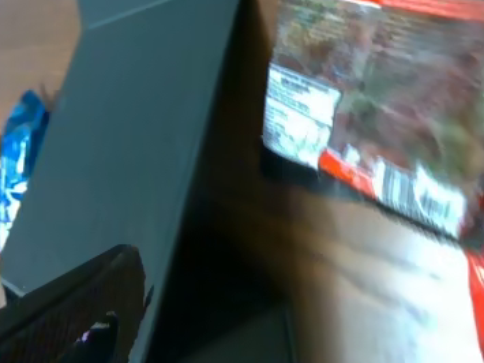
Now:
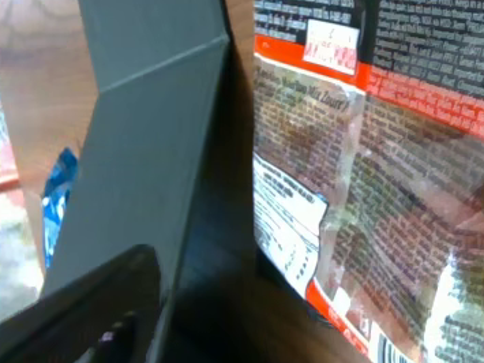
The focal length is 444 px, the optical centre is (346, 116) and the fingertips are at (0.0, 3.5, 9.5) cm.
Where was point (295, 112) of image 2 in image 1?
[315, 28]
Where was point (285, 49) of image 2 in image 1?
out of view
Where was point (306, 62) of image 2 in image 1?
out of view
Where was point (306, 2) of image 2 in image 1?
out of view
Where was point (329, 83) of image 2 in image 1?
[348, 3]
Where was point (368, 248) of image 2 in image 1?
[376, 113]
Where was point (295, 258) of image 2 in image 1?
[307, 140]
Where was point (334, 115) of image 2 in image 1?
[352, 25]
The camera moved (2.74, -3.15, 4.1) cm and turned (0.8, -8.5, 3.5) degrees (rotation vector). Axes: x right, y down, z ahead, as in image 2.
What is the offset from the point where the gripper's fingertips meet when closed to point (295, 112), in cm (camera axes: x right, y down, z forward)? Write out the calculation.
In image 1: (315, 28)
Lens distortion: small
With the camera's turn undone = (315, 28) rotated by (-0.8, 8.5, -3.5) degrees = (376, 34)
Disparity in x = 376 − 295 = 81 px
Pixels from centre = 376 − 346 = 30 px
Depth = (focal length × move right − pixels from centre × move ahead) / disparity = (444 × 2.74 − 30 × 4.1) / 81 = (1216.56 − 123) / 81 = 1093.56 / 81 = 13.5 cm
Right of the camera = (x − centre x) × depth / focal length = (295 − 346) × 13.5 / 444 = -1.6 cm
Down from the camera = (y − centre y) × depth / focal length = (112 − 116) × 13.5 / 444 = -0.1 cm
Offset = (right, down, depth) − fingertips = (-1.6, -0.1, 13.5) − (0.0, 3.5, 9.5) = (-1.6, -3.6, 4.0) cm
Between the fingers? no
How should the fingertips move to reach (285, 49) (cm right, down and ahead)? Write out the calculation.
In image 1: out of view, so can't triangulate
Depth ≈ 13.6 cm
Right of the camera = (x − centre x) × depth / focal length = (285 − 346) × 13.6 / 444 = -1.9 cm
Down from the camera = (y − centre y) × depth / focal length = (49 − 116) × 13.6 / 444 = -2.1 cm
Offset = (right, down, depth) − fingertips = (-1.9, -2.1, 13.6) − (0.0, 3.5, 9.5) = (-1.9, -5.6, 4.1) cm
Between the fingers? no
